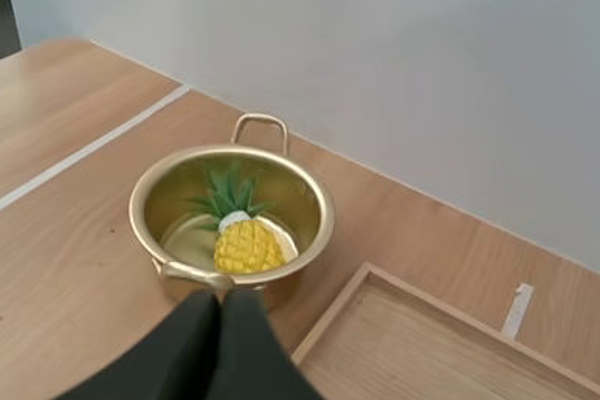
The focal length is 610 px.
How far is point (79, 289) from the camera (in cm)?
49.4
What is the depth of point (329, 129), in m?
0.671
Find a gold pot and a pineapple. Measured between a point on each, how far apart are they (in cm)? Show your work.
Gold pot: at (162, 216), depth ≈ 52.4 cm
Pineapple: at (248, 247), depth ≈ 49.1 cm
Difference across the image ≈ 8.1 cm
Depth difference = 52.4 - 49.1 = 3.3 cm
Distance = √(difference across the image² + depth difference²) = √(8.1² + 3.3²) = 8.7 cm
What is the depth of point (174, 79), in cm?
76.8
